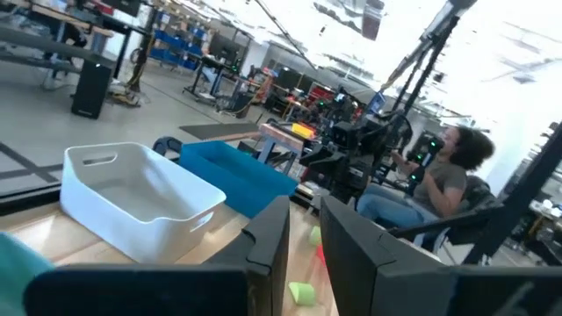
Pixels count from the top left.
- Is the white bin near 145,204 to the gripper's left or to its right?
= left
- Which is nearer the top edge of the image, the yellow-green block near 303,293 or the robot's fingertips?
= The robot's fingertips.
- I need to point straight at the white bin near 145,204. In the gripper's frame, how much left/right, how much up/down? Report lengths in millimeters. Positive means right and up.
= (-235, -170)
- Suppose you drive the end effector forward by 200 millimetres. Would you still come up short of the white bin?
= Yes.
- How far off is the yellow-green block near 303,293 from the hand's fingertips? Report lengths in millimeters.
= 353
